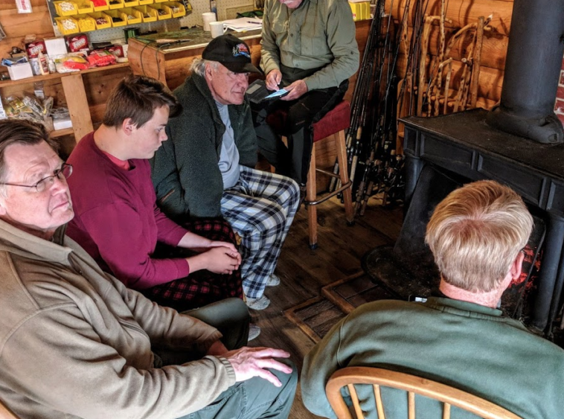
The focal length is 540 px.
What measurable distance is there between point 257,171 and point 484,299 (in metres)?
1.70

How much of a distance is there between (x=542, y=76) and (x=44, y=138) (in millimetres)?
1875

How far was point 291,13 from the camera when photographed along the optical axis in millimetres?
2956

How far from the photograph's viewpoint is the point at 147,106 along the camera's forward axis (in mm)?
1808

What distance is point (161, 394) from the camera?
1225 mm

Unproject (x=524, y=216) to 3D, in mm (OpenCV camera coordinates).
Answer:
(538, 15, 1188)

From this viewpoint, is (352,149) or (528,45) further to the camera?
(352,149)

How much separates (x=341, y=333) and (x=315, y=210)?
6.65 ft

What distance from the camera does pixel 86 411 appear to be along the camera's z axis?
1135mm

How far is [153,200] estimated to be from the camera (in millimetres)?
2035

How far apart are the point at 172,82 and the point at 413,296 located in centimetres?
171

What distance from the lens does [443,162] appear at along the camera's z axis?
2.46 meters

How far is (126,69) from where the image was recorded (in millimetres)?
4004

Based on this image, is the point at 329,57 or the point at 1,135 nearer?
the point at 1,135

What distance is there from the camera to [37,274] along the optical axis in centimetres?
117

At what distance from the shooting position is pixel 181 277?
196 cm

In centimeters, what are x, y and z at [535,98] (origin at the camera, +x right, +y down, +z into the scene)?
(105, -46, 223)

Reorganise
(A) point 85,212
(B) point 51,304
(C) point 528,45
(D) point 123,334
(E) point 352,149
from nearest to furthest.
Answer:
(B) point 51,304
(D) point 123,334
(A) point 85,212
(C) point 528,45
(E) point 352,149

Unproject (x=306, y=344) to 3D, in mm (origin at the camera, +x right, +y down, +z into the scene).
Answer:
(109, 605, 2421)

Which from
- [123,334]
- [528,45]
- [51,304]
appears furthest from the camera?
[528,45]

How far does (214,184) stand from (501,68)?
1809 mm

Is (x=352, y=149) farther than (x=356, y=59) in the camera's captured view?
Yes

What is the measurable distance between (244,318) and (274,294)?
1.04 m
